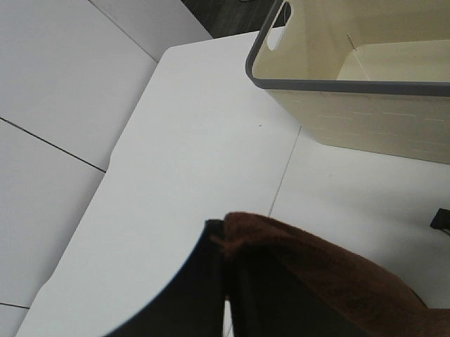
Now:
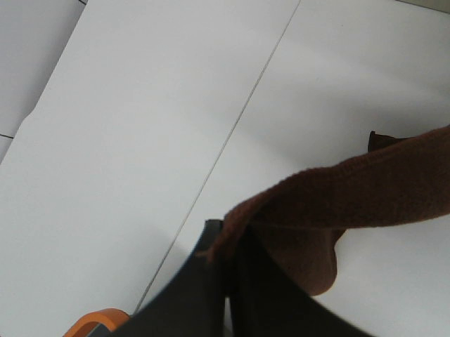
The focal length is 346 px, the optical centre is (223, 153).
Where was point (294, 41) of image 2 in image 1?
[290, 193]
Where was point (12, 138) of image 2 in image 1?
[28, 308]
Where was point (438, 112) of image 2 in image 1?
[436, 252]
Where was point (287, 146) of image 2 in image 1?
hidden
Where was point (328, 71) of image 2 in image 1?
[325, 218]
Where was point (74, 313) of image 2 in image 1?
out of view
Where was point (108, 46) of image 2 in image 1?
[124, 210]
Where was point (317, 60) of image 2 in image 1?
[313, 209]
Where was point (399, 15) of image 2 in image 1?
[376, 165]
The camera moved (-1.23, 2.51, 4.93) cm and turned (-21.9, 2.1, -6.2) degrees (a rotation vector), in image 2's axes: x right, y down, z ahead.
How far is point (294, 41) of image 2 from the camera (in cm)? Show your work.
In image 1: (290, 193)
Lens distortion: small
Corrected for the turn = (290, 193) rotated by (21.9, -2.1, 6.2) degrees = (281, 65)
Disparity in y = 65 - 41 = 24 px
Pixels from centre = 65 - 153 = -88 px
Depth = (focal length × move down - pixels from centre × move ahead) / disparity = (346 × 2.51 - (-88) × 4.93) / 24 = (868.46 - (-433.84)) / 24 = 1302.3 / 24 = 54.3 cm
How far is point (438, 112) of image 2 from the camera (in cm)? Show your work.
In image 1: (436, 252)
Lens distortion: small
Corrected for the turn = (436, 252) rotated by (21.9, -2.1, 6.2) degrees = (406, 137)
Disparity in x = 406 - 438 = -32 px
Pixels from centre = 406 - 223 = 183 px
Depth = (focal length × move right - pixels from centre × move ahead) / disparity = (346 × (-1.23) - 183 × 4.93) / (-32) = (-425.58 - 902.19) / (-32) = -1327.77 / (-32) = 41.5 cm
